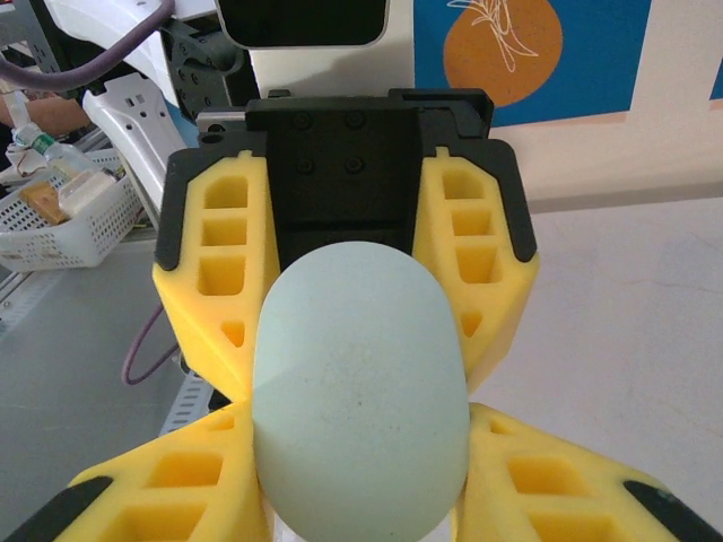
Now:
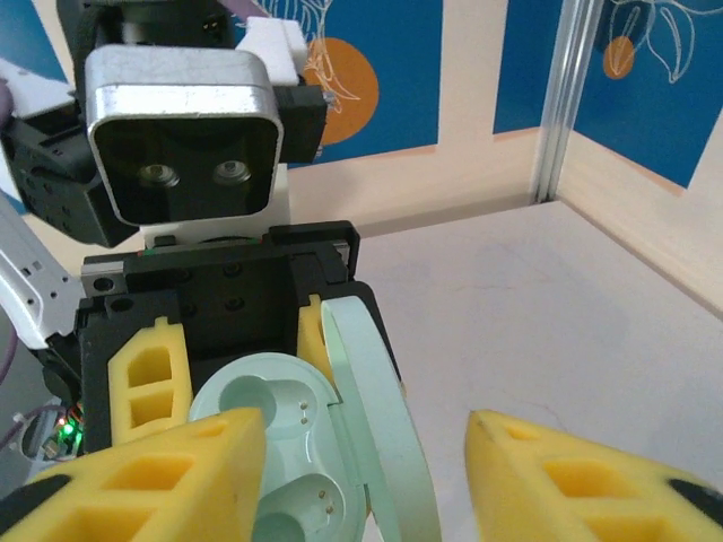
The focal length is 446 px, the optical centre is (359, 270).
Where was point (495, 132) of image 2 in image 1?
[713, 98]
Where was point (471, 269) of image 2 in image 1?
[653, 262]
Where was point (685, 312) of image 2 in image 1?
out of view
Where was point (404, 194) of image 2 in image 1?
[578, 170]
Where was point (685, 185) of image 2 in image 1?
out of view
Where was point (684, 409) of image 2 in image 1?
out of view
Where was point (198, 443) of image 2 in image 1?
on the gripper
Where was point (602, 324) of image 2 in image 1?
out of view
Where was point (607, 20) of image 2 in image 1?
out of view
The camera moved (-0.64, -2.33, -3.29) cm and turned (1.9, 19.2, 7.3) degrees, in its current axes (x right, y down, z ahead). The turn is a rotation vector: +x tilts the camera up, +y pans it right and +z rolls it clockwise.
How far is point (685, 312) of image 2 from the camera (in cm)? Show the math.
Match in image 1: out of view, so can't triangulate
Estimated depth ≈ 60.0 cm
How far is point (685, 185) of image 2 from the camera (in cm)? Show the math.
Match in image 1: out of view, so can't triangulate
Estimated depth ≈ 61.5 cm
